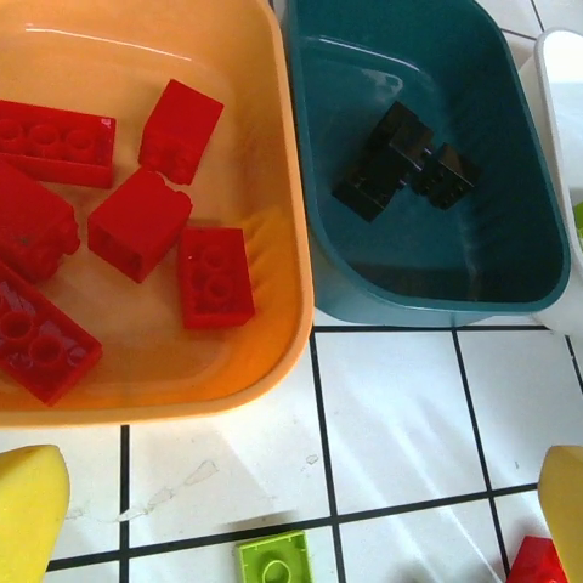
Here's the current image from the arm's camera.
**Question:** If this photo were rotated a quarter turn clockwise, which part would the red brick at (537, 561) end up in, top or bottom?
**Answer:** bottom

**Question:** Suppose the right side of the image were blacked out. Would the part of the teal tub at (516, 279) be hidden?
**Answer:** yes

